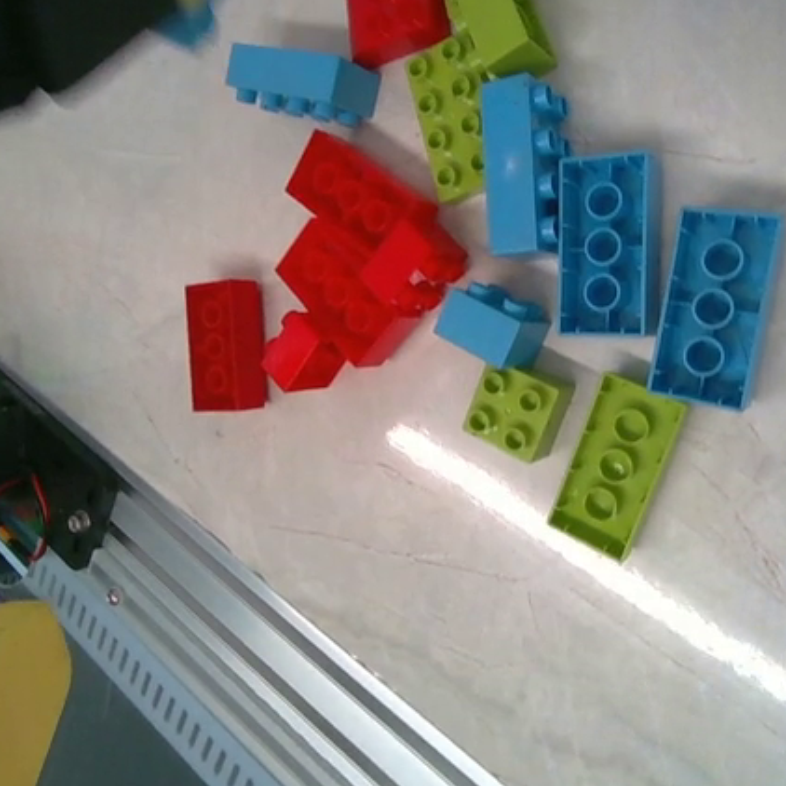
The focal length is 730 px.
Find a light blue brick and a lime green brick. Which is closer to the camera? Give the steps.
Light blue brick: pixel (611, 194), depth: about 25.7 cm
Lime green brick: pixel (446, 73), depth: about 30.0 cm
Depths: 25.7 < 30.0
Answer: light blue brick
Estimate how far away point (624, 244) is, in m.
0.253
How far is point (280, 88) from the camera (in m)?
0.317
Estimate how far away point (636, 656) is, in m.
0.279
